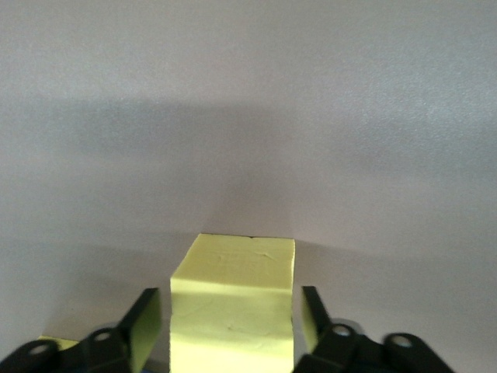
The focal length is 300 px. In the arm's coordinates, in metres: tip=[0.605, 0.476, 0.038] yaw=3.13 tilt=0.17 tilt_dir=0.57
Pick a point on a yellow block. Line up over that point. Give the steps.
Yellow block: at (235, 303)
Spot straight below the gripper: (230, 296)
Gap right in the image ≈ 0.008 m
Gap up in the image ≈ 0.012 m, ignoring height (the point only appears below the landing spot because of the viewpoint)
Image right, in the arm's axes = (cos(yaw), sin(yaw)) = (cos(3.13), sin(3.13)) = (-1.000, 0.012)
Image up, in the arm's axes = (-sin(yaw), cos(yaw)) = (-0.012, -1.000)
Move = gap right × image right + gap up × image up = 0.008 × (-1.000, 0.012) + 0.012 × (-0.012, -1.000) = (-0.008, -0.012) m
New position = tip + move = (0.605, 0.476) + (-0.008, -0.012) = (0.597, 0.464) m
Length of the move = √((-0.008)² + (-0.012)²) = 0.014 m
Lined up already (within 0.02 m)? 0.014 < 0.02, so yes
